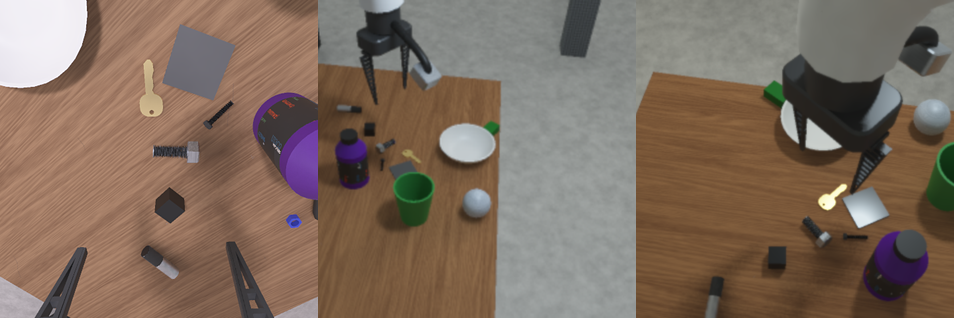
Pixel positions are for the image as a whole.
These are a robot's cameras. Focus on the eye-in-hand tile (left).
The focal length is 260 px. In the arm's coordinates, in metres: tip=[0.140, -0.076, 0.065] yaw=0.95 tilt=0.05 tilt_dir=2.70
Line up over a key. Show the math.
Key: at (150, 96)
Going straight down, the gripper lands at: (164, 137)
Error right in the picture ≈ -0.010 m
Error up in the picture ≈ 0.038 m
Picture right, in the arm's axes = (cos(yaw), sin(yaw)) = (cos(0.95), sin(0.95)) = (0.582, 0.813)
Picture up, in the arm's axes = (-sin(yaw), cos(yaw)) = (-0.813, 0.582)
Move = error right * picture right + error up * picture up = -0.010 * (0.582, 0.813) + 0.038 * (-0.813, 0.582) = (-0.037, 0.014) m
New position = tip + move = (0.140, -0.076) + (-0.037, 0.014) = (0.103, -0.062) m
Distance to move = sqrt((-0.037)^2 + 0.014^2) = 0.040 m
Lined up already (within 0.02 m)? 0.040 >= 0.02, so no
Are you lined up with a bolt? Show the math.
Bolt: at (184, 152)
Going straight down, the gripper lands at: (164, 137)
Error right in the picture ≈ 0.017 m
Error up in the picture ≈ -0.009 m
Picture right, in the arm's axes = (cos(yaw), sin(yaw)) = (cos(0.95), sin(0.95)) = (0.582, 0.813)
Picture up, in the arm's axes = (-sin(yaw), cos(yaw)) = (-0.813, 0.582)
Move = error right * picture right + error up * picture up = 0.017 * (0.582, 0.813) + (-0.009) * (-0.813, 0.582) = (0.017, 0.009) m
New position = tip + move = (0.140, -0.076) + (0.017, 0.009) = (0.157, -0.067) m
Distance to move = sqrt(0.017^2 + 0.009^2) = 0.019 m
Lined up (within 0.02 m)? 0.019 < 0.02, so yes
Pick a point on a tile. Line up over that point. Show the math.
Tile: at (197, 62)
Going straight down, the gripper lands at: (164, 137)
Error right in the picture ≈ 0.029 m
Error up in the picture ≈ 0.064 m
Picture right, in the arm's axes = (cos(yaw), sin(yaw)) = (cos(0.95), sin(0.95)) = (0.582, 0.813)
Picture up, in the arm's axes = (-sin(yaw), cos(yaw)) = (-0.813, 0.582)
Move = error right * picture right + error up * picture up = 0.029 * (0.582, 0.813) + 0.064 * (-0.813, 0.582) = (-0.035, 0.061) m
New position = tip + move = (0.140, -0.076) + (-0.035, 0.061) = (0.105, -0.015) m
Distance to move = sqrt((-0.035)^2 + 0.061^2) = 0.070 m
Lined up already (within 0.02 m)? 0.070 >= 0.02, so no
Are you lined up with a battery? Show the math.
Battery: at (159, 262)
Going straight down, the gripper lands at: (164, 137)
Error right in the picture ≈ -0.013 m
Error up in the picture ≈ -0.146 m
Picture right, in the arm's axes = (cos(yaw), sin(yaw)) = (cos(0.95), sin(0.95)) = (0.582, 0.813)
Picture up, in the arm's axes = (-sin(yaw), cos(yaw)) = (-0.813, 0.582)
Move = error right * picture right + error up * picture up = -0.013 * (0.582, 0.813) + (-0.146) * (-0.813, 0.582) = (0.111, -0.096) m
New position = tip + move = (0.140, -0.076) + (0.111, -0.096) = (0.251, -0.172) m
Distance to move = sqrt(0.111^2 + (-0.096)^2) = 0.147 m
Lined up (within 0.02 m)? 0.147 >= 0.02, so no
